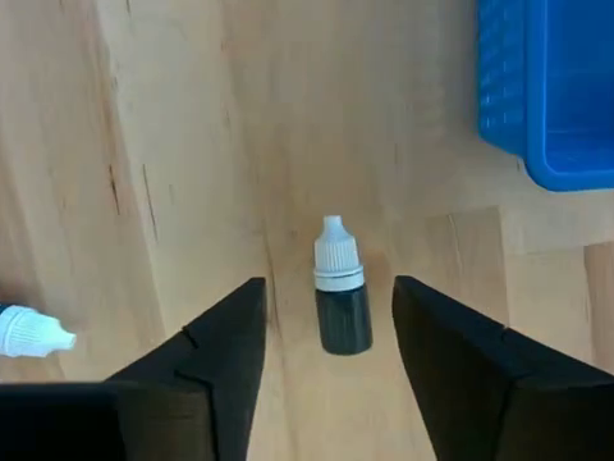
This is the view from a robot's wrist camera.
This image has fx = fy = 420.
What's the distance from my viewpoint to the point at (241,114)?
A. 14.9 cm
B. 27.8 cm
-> A
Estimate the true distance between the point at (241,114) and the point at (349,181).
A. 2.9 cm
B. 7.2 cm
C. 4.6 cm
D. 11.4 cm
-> C
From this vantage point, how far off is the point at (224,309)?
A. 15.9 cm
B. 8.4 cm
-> B
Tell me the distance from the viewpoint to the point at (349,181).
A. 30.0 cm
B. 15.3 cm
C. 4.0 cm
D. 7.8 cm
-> B
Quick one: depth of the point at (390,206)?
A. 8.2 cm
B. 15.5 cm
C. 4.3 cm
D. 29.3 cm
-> B
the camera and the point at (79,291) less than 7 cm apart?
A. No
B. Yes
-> A
